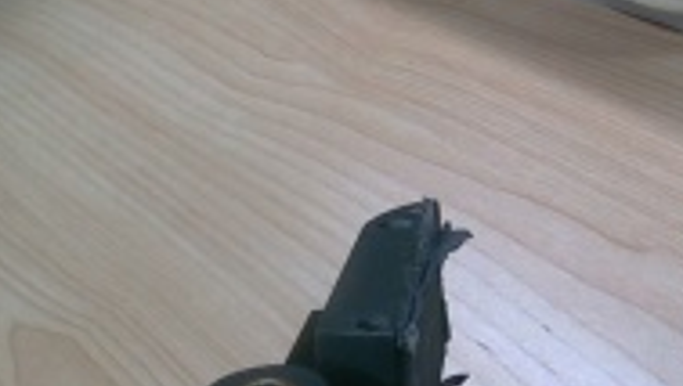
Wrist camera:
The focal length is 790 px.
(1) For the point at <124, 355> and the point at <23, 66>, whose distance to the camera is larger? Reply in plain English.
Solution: Ranking the point at <124, 355> and the point at <23, 66> by depth, the farther comes out as the point at <23, 66>.
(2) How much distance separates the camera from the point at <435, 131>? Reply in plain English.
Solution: The depth of the point at <435, 131> is 258 mm.
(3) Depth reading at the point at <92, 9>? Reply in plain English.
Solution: Relative to the camera, the point at <92, 9> sits at a depth of 377 mm.
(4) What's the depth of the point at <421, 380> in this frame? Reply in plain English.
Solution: Looking through the camera, the point at <421, 380> is about 81 mm away.
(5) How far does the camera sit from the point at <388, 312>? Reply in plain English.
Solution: The point at <388, 312> has a depth from the camera of 79 mm.
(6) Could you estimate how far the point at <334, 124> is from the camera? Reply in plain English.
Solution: The point at <334, 124> has a depth from the camera of 277 mm.
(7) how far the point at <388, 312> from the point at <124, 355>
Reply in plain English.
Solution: As the crow flies, the point at <388, 312> to the point at <124, 355> is 184 mm.
